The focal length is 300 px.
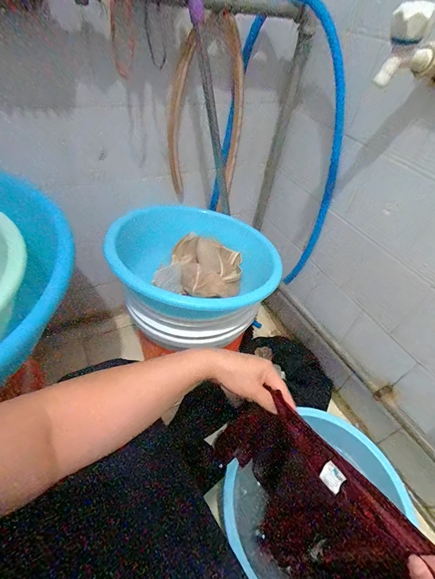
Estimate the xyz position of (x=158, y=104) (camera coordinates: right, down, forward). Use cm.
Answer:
(-11.9, -37.5, 60.0)

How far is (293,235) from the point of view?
0.850 meters

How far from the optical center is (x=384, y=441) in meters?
0.750

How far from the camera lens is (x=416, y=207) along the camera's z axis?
54.4cm

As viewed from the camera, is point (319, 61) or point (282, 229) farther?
point (282, 229)

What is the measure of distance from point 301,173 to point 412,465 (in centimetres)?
76.9

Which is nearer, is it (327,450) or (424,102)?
(424,102)

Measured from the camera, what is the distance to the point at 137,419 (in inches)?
13.45

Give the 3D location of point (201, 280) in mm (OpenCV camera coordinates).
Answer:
(-32, -19, 594)

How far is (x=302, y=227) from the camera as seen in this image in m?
0.831

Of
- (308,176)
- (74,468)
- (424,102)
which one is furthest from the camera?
(308,176)

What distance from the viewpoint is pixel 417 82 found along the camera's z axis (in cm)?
46.2

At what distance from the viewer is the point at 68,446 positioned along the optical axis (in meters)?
0.300

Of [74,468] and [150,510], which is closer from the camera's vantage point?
[74,468]

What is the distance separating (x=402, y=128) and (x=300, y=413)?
57.9 centimetres

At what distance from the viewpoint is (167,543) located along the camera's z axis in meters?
0.428

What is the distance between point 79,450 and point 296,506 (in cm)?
46.9

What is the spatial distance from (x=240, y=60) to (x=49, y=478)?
0.753 m

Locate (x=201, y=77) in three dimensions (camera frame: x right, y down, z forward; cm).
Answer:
(-3.2, -42.8, 59.8)

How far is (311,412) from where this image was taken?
645mm

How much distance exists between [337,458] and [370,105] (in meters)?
0.669

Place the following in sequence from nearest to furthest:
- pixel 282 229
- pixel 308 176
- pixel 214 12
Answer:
pixel 214 12 < pixel 308 176 < pixel 282 229

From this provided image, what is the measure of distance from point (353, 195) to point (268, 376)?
454 mm
